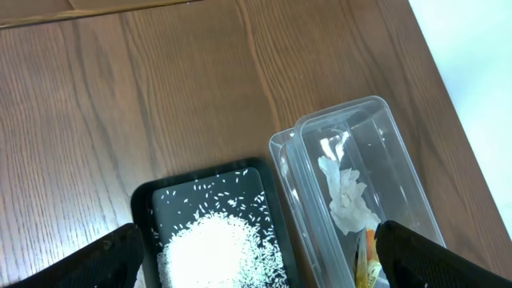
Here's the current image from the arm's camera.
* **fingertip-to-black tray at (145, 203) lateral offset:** Left: 0.158 m.
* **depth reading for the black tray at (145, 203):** 0.363 m.
